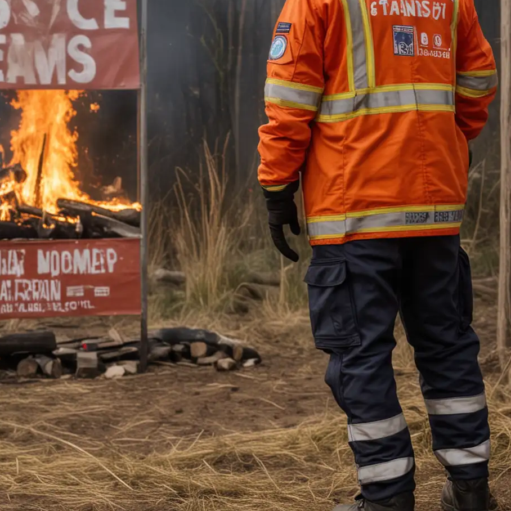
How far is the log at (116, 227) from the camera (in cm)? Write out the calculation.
Opposite edges: (93, 221), (140, 236)
Physical size ≈ 33.2 cm
Size in the image = √((140 − 93)² + (236 − 221)²) = 49 px
Focal length ≈ 990 px
Depth = focal length × physical size / size in the image = 990 × 33.2 / 49 = 670.8 cm
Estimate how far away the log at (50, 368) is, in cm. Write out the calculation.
Opposite edges: (36, 362), (61, 362)
Physical size ≈ 16.2 cm
Size in the image = 61 − 36 = 25 px
Depth = focal length × physical size / size in the image = 990 × 16.2 / 25 = 641.5 cm
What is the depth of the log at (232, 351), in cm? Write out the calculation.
Opposite edges: (218, 345), (243, 351)
Physical size ≈ 17.5 cm
Size in the image = √((243 − 218)² + (351 − 345)²) = 26 px
Depth = focal length × physical size / size in the image = 990 × 17.5 / 26 = 666.3 cm
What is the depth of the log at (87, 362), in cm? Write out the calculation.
Opposite edges: (87, 351), (87, 377)
Physical size ≈ 17.4 cm
Size in the image = 377 − 351 = 26 px
Depth = focal length × physical size / size in the image = 990 × 17.4 / 26 = 662.5 cm
